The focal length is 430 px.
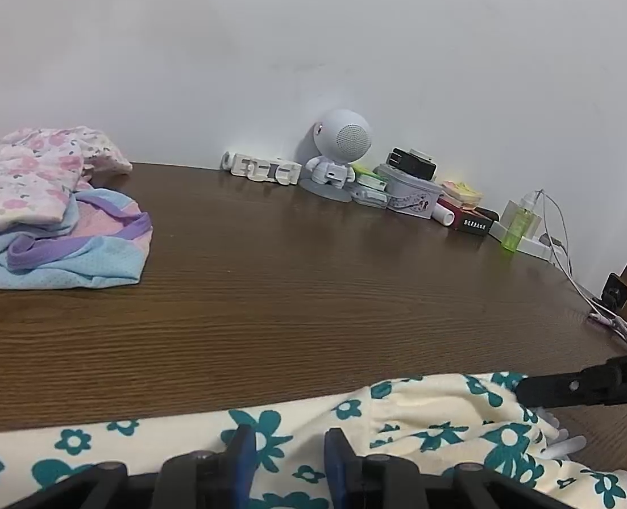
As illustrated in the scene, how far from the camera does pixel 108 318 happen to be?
0.212 m

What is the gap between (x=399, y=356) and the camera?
273mm

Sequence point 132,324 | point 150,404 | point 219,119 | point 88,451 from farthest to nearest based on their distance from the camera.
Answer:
1. point 219,119
2. point 132,324
3. point 150,404
4. point 88,451

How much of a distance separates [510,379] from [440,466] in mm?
109

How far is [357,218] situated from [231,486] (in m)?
0.492

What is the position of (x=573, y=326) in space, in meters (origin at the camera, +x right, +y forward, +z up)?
(0.354, 0.491, -0.079)

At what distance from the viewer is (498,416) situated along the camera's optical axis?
20.0 cm

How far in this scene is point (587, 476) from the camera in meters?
0.161

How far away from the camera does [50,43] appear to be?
40.2 centimetres

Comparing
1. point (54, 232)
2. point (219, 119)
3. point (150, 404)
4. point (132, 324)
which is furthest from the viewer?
point (219, 119)

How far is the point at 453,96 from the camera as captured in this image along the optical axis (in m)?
0.719

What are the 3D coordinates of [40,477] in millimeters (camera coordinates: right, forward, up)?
(-85, 97, -65)

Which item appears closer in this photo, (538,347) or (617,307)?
(538,347)

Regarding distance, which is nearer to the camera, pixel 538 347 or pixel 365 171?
pixel 538 347

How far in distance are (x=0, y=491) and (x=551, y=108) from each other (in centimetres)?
109.1

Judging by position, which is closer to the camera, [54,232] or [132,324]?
[132,324]

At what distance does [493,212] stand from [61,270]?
83.9 centimetres

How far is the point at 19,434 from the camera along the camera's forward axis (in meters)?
0.107

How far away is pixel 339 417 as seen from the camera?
16.9 centimetres

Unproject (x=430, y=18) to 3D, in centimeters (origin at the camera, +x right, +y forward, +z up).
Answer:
(19.7, 62.0, 41.0)

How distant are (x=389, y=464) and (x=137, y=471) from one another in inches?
3.32

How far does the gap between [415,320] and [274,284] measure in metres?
0.118

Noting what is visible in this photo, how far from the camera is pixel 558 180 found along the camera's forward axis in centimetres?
99.0
